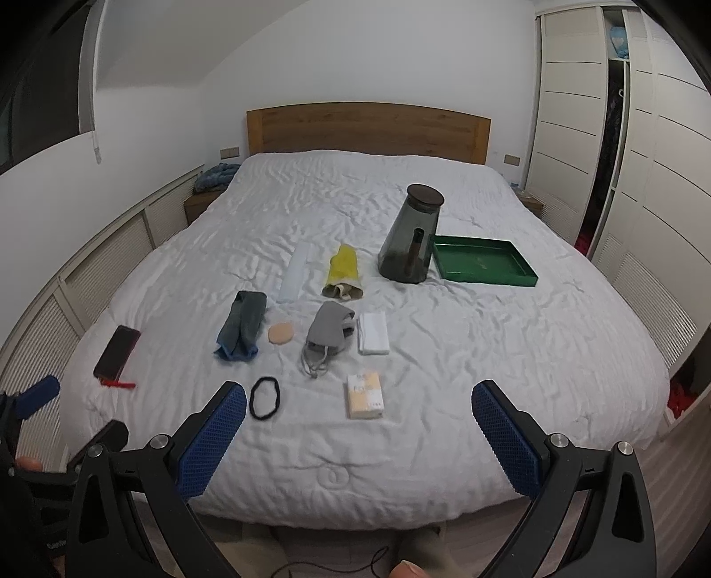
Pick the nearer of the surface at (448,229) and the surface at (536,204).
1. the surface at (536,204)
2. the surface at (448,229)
2
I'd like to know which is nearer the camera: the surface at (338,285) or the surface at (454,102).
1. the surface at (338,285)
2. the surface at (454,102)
1
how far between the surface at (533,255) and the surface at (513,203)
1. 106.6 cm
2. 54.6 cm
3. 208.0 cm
2
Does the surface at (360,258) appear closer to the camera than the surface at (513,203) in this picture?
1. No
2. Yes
2
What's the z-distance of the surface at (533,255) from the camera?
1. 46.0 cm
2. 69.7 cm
2
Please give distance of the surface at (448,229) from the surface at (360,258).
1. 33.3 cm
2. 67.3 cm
1
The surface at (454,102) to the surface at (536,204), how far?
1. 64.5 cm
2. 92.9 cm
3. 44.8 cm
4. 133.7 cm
2
